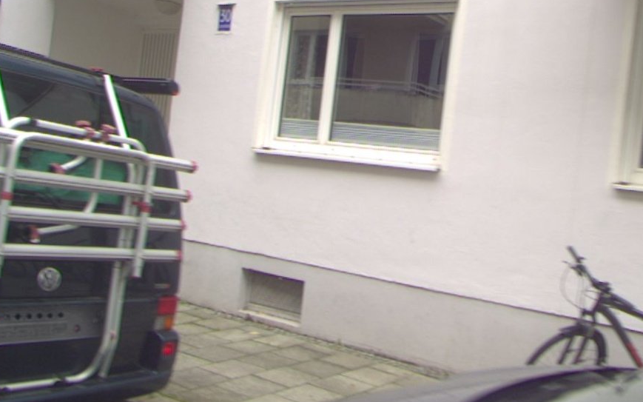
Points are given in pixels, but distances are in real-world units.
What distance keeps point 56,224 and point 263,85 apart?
3800 mm

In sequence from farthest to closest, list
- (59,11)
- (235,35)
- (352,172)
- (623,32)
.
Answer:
(59,11)
(235,35)
(352,172)
(623,32)

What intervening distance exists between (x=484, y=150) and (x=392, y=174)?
2.78ft

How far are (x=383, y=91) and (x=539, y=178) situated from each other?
501cm

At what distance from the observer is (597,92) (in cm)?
496

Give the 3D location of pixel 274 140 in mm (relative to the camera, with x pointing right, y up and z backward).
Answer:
(-418, 548, -6987)

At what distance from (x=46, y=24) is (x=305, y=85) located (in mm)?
3686

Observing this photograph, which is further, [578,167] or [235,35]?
[235,35]

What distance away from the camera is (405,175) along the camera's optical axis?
234 inches

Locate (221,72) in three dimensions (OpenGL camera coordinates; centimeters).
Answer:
(-95, 120, -730)

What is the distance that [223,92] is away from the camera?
727cm

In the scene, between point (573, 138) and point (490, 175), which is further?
point (490, 175)

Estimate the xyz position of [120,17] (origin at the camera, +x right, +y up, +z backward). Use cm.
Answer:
(-252, 227, -976)

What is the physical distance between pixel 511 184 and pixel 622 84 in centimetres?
106

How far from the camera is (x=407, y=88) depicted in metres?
10.5

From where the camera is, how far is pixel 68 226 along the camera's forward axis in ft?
11.2

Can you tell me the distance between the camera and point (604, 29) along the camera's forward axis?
195 inches

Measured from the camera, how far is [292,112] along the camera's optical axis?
23.9ft

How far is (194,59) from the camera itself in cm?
752

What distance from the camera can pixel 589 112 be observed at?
5.01 m

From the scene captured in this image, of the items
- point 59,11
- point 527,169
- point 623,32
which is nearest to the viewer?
point 623,32

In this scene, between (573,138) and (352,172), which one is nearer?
(573,138)

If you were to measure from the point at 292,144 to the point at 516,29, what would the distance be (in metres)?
2.38
